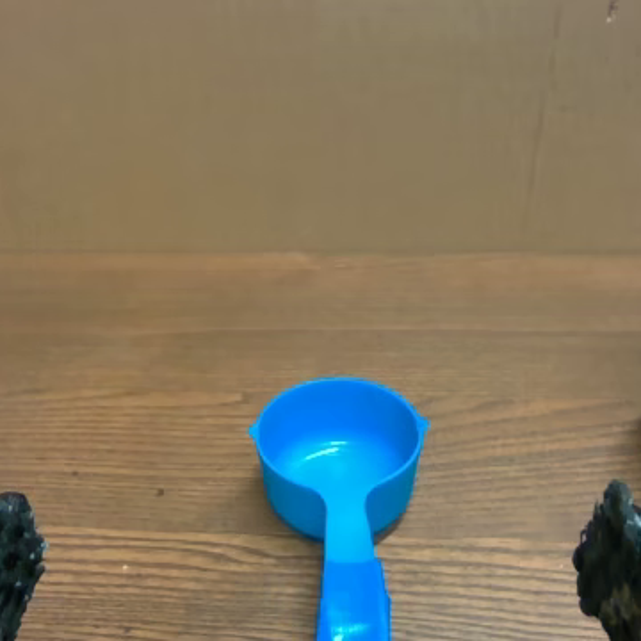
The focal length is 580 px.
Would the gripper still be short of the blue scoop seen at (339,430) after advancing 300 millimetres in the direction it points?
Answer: No.
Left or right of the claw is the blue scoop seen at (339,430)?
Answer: Right.
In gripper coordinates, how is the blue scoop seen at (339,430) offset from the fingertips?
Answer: Right: 10 millimetres, then down: 138 millimetres, then forward: 212 millimetres.
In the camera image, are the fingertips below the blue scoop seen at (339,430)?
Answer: Yes.
